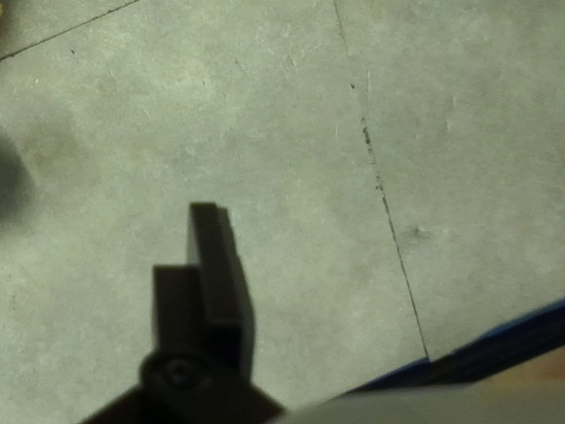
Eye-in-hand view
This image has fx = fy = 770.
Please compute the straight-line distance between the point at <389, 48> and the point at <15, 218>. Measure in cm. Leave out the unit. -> 23.8
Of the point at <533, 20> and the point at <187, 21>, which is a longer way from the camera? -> point at <533, 20>
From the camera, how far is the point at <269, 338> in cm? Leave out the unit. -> 52.1
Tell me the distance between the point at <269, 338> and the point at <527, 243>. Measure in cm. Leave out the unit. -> 18.3
